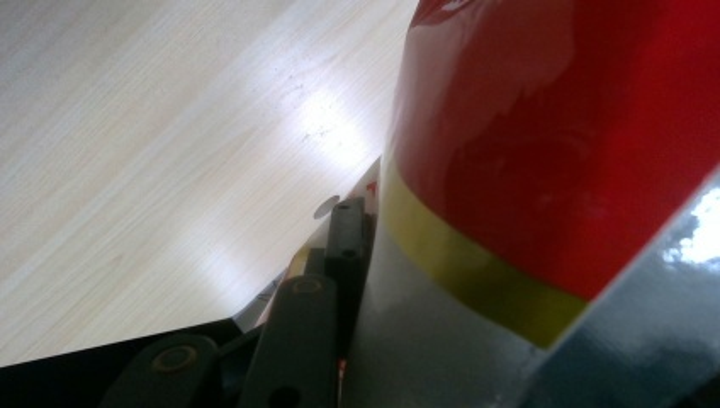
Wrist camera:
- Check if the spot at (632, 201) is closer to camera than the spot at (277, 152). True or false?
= true
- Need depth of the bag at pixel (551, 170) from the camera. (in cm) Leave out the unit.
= 5.5
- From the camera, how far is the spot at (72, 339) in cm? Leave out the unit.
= 34.6
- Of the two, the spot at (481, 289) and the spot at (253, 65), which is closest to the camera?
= spot at (481, 289)
